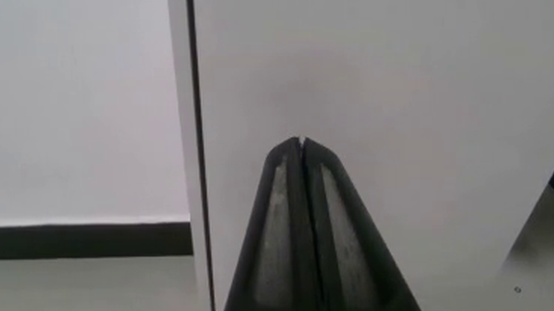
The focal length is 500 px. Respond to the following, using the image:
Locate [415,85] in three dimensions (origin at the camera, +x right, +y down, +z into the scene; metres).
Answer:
(0.070, -0.035, 0.254)

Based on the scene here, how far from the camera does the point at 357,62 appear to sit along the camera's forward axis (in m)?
0.240

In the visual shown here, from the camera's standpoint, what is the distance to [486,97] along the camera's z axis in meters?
0.265

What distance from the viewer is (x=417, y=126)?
27.1 cm

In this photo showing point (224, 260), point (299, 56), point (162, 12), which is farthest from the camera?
point (162, 12)

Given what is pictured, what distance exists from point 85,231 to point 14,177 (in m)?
0.115

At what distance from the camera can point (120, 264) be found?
26.96 inches

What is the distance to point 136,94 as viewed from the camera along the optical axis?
1.776ft

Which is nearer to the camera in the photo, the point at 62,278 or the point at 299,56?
the point at 299,56

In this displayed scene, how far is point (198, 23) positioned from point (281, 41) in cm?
3.8

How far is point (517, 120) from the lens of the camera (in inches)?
10.95

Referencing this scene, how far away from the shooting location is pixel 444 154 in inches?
11.34

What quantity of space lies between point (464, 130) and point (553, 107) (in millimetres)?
49

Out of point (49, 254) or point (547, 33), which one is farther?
point (49, 254)

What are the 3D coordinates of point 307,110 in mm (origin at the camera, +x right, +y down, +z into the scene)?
(15, -23, 254)

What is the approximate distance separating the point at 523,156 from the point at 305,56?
0.153m

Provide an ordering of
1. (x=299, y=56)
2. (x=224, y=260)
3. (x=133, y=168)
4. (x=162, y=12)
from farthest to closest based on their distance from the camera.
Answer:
(x=133, y=168)
(x=162, y=12)
(x=224, y=260)
(x=299, y=56)

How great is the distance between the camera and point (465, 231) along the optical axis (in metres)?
0.337

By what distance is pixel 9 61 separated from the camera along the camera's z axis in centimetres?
50.7

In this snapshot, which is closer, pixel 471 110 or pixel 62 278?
pixel 471 110

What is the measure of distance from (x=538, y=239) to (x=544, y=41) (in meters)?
0.420

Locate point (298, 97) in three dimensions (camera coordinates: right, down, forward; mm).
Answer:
(10, -29, 248)

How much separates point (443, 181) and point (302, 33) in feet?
0.447
